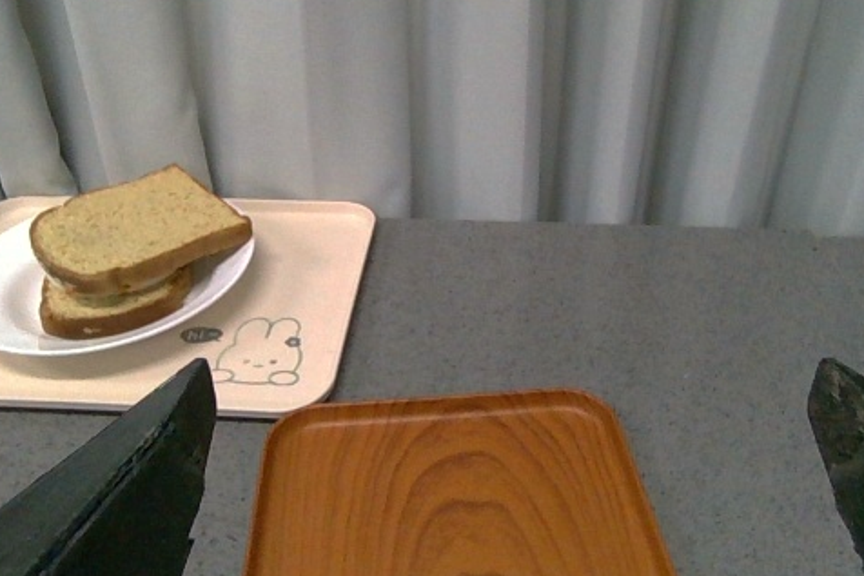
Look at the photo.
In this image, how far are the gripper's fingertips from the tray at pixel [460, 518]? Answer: Something like 33.8 centimeters.
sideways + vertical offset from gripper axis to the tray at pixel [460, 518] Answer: The gripper should go 0.4 centimeters right and 28.0 centimeters down.
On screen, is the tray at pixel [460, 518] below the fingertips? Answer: Yes.
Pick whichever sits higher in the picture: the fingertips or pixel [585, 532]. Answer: The fingertips are higher in the picture.
